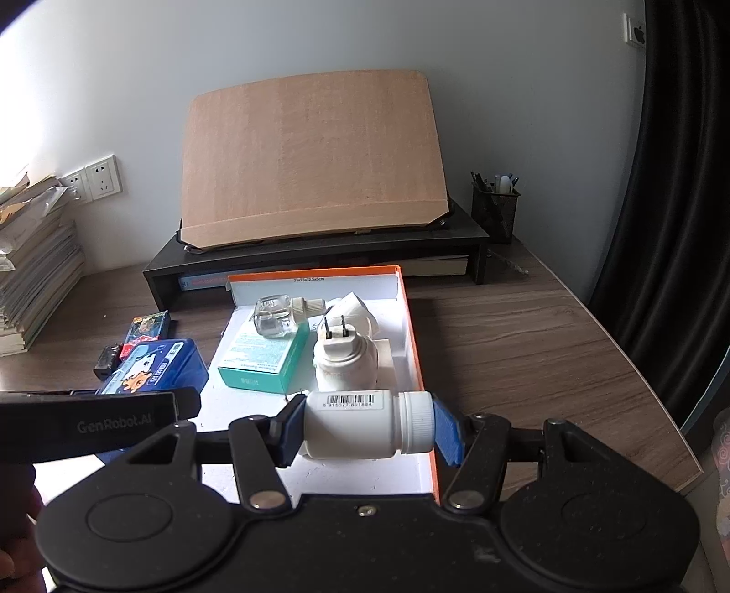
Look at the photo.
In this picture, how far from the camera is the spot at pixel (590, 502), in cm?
4.7 centimetres

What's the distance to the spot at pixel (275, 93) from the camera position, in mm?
429 millimetres

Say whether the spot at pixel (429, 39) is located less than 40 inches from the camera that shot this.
Yes

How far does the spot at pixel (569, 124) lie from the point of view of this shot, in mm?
522 millimetres

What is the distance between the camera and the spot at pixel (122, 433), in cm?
9.2 centimetres

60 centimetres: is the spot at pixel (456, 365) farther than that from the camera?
No

